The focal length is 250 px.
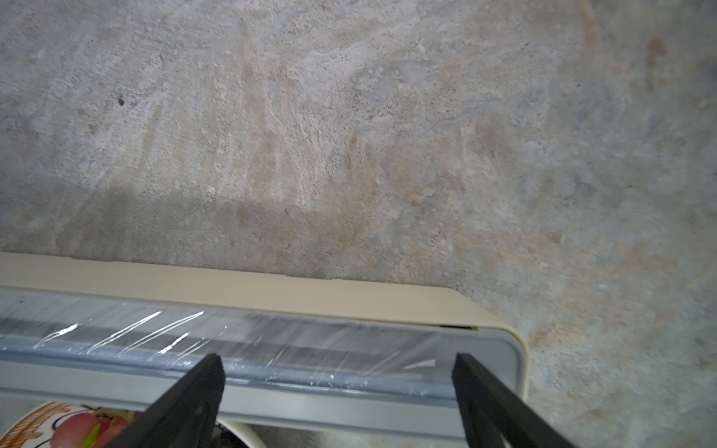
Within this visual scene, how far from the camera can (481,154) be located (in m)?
0.169

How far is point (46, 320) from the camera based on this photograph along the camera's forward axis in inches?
4.70

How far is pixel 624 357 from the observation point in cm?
17.3

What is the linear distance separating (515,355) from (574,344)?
0.337 ft

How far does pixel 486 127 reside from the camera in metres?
0.169

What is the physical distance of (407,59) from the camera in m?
0.168

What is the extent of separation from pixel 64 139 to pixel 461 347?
10.69 inches

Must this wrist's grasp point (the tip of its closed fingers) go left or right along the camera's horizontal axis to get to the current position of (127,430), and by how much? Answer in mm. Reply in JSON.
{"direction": "left", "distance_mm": 55}

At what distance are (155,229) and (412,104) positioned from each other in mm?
193

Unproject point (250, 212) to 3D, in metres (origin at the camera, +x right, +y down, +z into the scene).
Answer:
(-0.064, -0.007, 0.172)

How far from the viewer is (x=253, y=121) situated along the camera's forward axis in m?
0.170

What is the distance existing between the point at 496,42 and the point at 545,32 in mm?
33

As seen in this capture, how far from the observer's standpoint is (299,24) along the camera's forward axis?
16.7 cm

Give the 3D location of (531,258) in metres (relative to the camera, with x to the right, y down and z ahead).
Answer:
(0.129, 0.022, 0.171)

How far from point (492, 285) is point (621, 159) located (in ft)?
0.383

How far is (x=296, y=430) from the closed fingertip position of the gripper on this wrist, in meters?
0.122

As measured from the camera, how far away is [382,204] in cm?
17.1

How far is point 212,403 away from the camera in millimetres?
87

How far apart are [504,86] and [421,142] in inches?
2.57

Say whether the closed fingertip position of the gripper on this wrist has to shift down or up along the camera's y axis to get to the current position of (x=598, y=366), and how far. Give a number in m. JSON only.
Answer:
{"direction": "down", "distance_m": 0.041}

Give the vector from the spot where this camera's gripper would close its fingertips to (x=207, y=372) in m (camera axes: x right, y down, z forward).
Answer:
(-0.046, -0.004, -0.010)

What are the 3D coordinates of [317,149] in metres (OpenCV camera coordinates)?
(-0.018, -0.047, 0.170)
